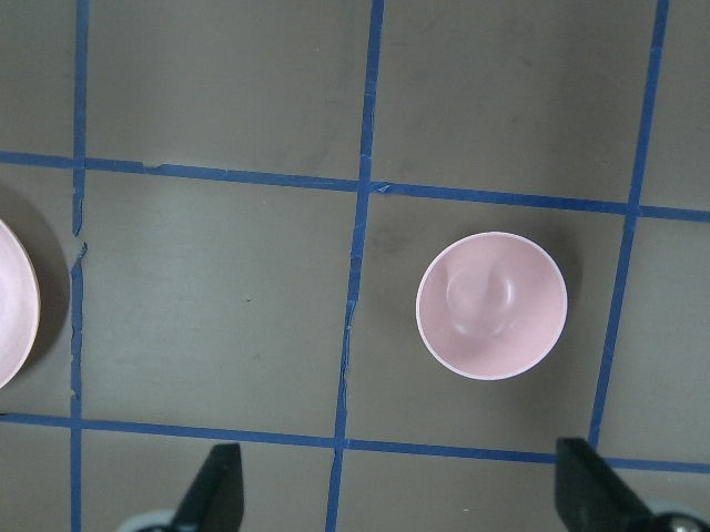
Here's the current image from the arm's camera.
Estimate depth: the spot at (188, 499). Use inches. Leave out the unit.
4.6
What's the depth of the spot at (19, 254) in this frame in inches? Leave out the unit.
16.5
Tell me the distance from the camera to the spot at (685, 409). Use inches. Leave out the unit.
18.7
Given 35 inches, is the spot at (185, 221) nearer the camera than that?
Yes
